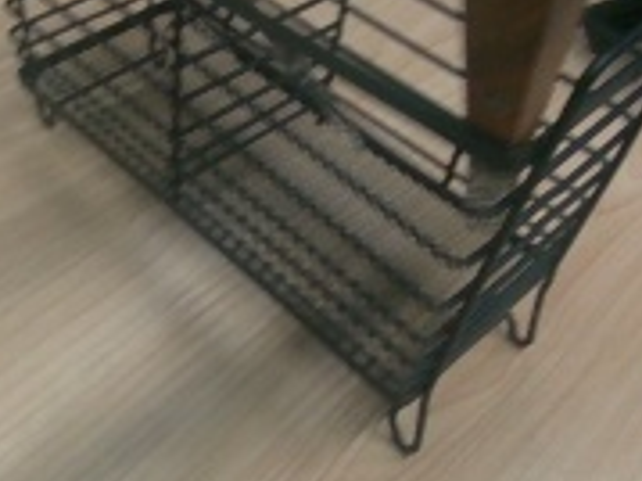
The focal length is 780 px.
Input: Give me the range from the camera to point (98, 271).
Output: 27.9 centimeters
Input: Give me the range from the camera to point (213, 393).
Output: 25.4 centimeters
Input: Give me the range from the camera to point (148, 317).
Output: 26.9 centimeters
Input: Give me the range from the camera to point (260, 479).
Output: 23.7 centimeters
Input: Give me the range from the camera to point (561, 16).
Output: 10.0 centimeters
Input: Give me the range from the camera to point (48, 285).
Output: 27.2 centimeters
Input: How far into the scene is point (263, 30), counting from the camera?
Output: 17.6 centimeters
